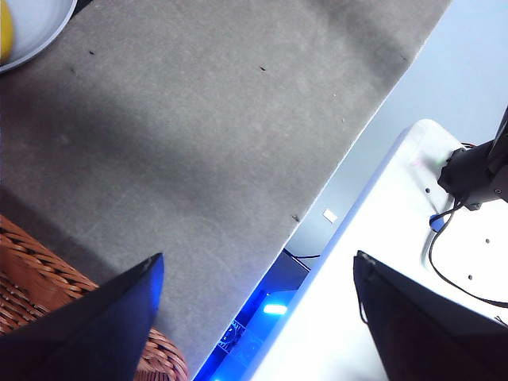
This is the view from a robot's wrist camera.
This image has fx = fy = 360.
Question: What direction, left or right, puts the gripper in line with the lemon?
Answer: Left.

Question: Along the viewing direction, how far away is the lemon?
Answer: 28.7 cm.

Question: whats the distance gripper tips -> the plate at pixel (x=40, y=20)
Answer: 33.3 cm.

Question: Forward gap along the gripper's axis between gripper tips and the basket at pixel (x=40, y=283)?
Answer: 9.9 cm.

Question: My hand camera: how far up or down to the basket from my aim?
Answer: Down: 7.7 cm.

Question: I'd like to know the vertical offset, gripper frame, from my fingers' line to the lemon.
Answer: Up: 9.8 cm.

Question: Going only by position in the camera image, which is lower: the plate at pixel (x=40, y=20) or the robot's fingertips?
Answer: The robot's fingertips.

